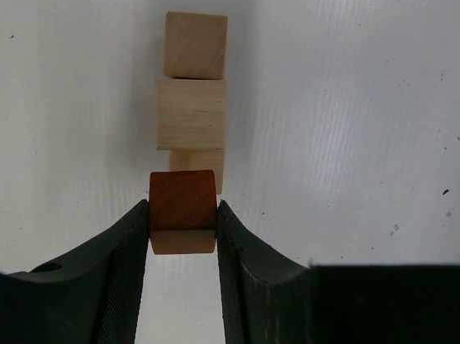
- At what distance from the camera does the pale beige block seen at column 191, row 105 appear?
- 14 centimetres
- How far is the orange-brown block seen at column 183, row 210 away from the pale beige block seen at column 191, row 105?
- 4 centimetres
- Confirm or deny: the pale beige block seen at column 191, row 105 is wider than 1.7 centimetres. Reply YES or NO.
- YES
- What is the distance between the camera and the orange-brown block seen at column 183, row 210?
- 14 centimetres
